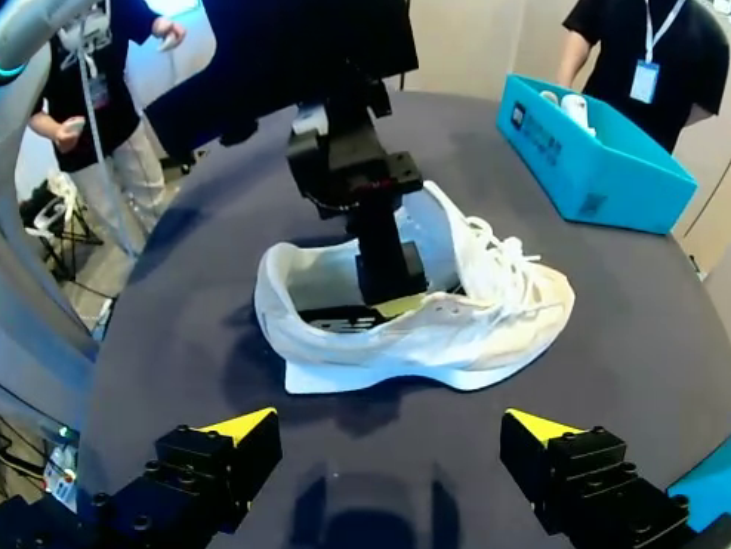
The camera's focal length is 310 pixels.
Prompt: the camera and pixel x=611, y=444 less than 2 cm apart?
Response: nope

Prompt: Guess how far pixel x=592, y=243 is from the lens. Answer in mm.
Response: 377 mm

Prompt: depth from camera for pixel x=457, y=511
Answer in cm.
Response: 18 cm

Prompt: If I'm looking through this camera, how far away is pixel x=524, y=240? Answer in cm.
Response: 37 cm

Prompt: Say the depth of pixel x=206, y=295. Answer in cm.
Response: 32 cm

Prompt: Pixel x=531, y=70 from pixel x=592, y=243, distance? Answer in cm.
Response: 162 cm

